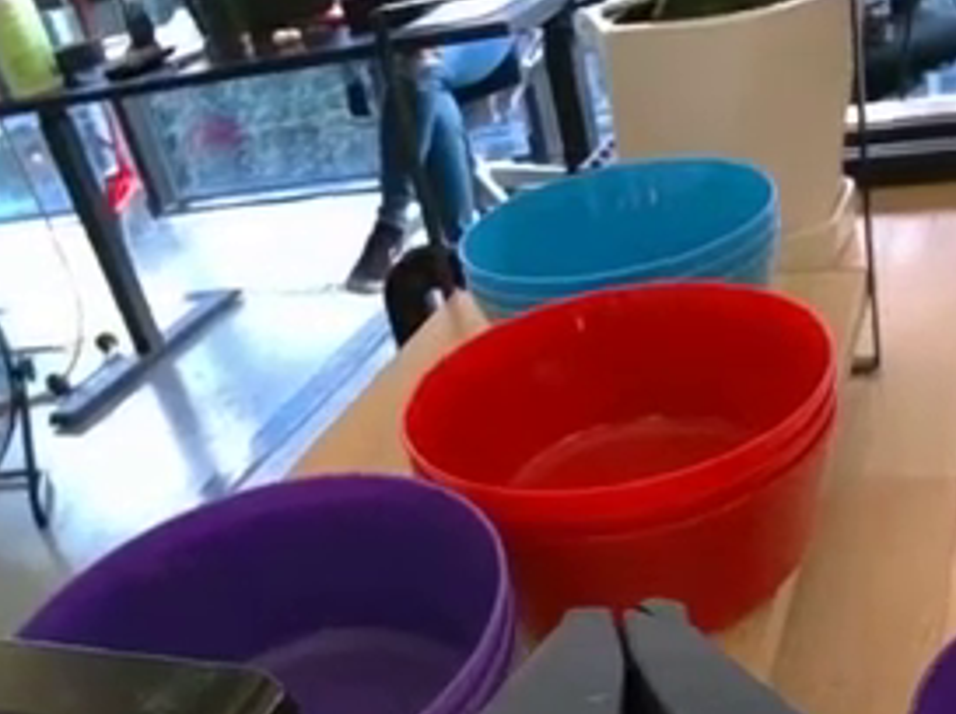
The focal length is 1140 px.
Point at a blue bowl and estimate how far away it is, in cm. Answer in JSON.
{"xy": [628, 222], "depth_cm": 46.8}
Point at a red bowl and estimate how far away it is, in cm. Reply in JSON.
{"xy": [628, 404], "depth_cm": 37.2}
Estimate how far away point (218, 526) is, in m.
0.293
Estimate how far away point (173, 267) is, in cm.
376.2
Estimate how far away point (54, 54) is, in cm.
248.7
